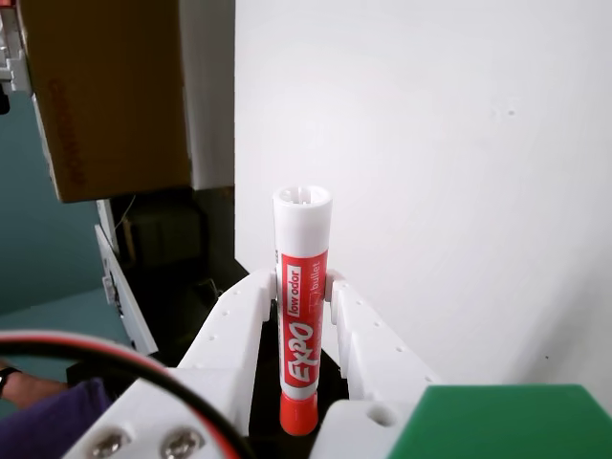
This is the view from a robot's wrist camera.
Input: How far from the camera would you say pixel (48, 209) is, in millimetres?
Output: Around 3475 mm.
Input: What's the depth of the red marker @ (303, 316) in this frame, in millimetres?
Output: I'd say 145 mm.
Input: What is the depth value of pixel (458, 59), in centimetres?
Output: Around 22.1 cm.
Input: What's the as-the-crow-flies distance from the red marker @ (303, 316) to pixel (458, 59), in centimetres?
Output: I'd say 19.8 cm.
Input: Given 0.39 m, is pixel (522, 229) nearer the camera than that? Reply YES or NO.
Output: YES
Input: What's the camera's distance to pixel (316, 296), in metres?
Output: I'd estimate 0.143 m.
